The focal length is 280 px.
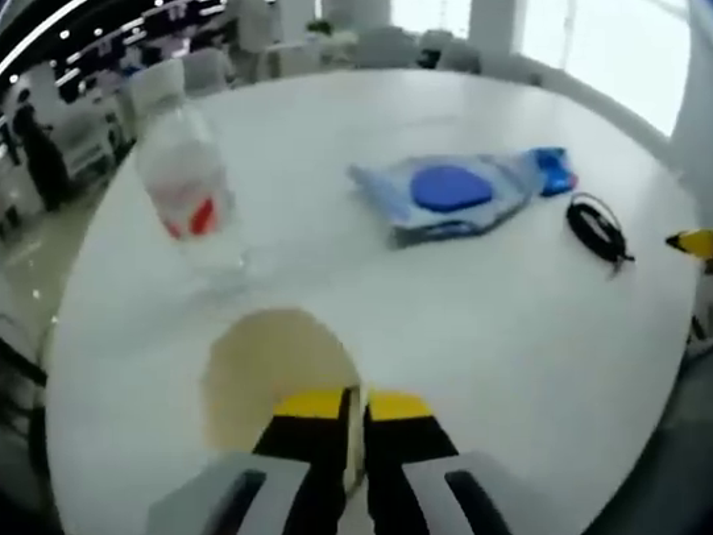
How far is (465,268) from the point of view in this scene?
0.228 m

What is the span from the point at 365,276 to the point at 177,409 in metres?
0.174

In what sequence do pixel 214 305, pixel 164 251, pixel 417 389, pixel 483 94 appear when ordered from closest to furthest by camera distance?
1. pixel 417 389
2. pixel 214 305
3. pixel 164 251
4. pixel 483 94

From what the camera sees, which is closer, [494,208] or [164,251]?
[164,251]

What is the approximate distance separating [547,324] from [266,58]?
277.8 centimetres

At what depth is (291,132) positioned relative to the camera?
0.420m

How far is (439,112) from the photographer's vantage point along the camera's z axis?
1.690ft

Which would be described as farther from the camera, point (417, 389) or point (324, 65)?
point (324, 65)

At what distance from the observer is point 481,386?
0.160 metres

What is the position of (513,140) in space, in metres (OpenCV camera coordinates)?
(0.309, -0.250, 0.448)

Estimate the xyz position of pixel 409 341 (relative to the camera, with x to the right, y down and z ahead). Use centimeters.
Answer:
(3.6, 5.0, 18.4)

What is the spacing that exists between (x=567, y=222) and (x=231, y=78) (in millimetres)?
2392

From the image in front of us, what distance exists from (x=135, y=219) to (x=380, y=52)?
7.345ft

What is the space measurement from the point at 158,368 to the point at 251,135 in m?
0.402

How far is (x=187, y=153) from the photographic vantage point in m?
0.129

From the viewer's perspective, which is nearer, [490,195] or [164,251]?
[164,251]

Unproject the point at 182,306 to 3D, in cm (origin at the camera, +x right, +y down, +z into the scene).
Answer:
(-14.4, 3.2, 19.8)

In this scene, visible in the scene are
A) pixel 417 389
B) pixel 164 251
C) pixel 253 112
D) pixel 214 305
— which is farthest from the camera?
pixel 253 112

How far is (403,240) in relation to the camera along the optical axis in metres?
0.249

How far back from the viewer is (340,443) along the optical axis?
3.02 inches

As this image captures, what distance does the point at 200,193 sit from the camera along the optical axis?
0.144m

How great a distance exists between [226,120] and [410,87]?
50.5cm

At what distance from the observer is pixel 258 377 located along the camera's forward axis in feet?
0.346
